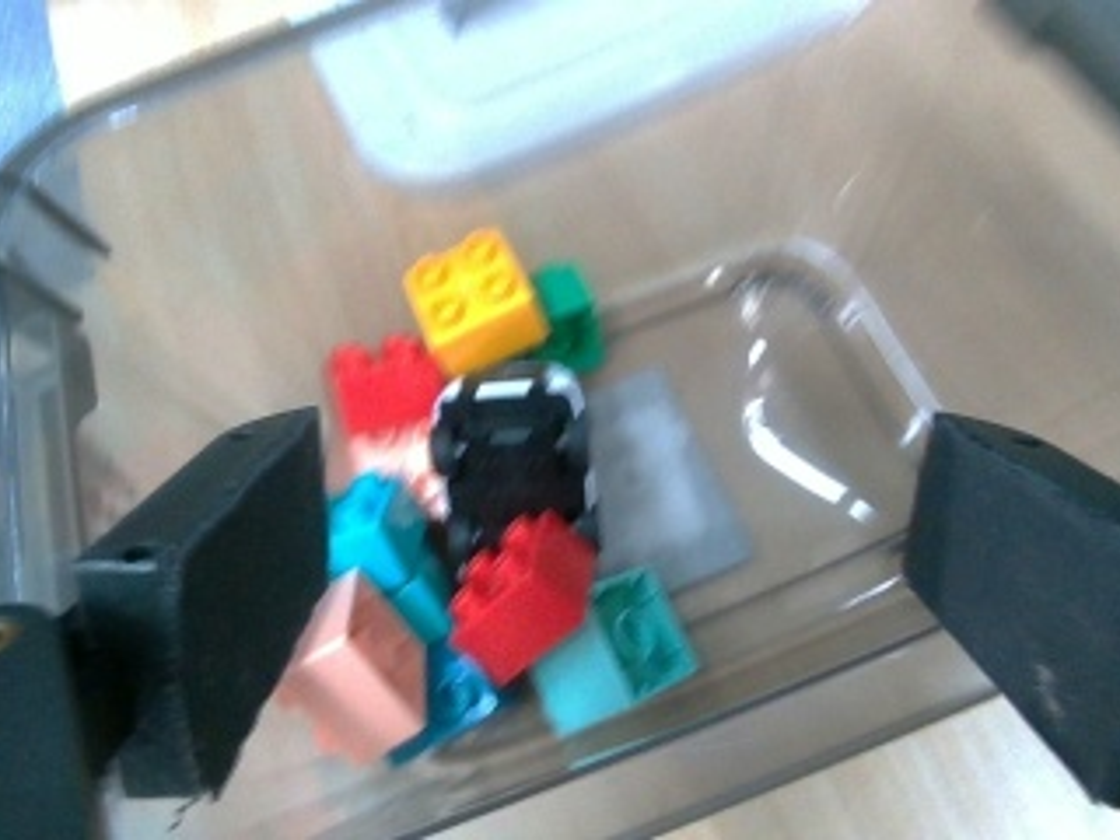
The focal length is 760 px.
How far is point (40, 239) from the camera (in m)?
0.156
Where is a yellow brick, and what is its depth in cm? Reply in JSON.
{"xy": [467, 288], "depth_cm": 21.7}
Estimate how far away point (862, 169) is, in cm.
28.2
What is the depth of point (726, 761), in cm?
9.7
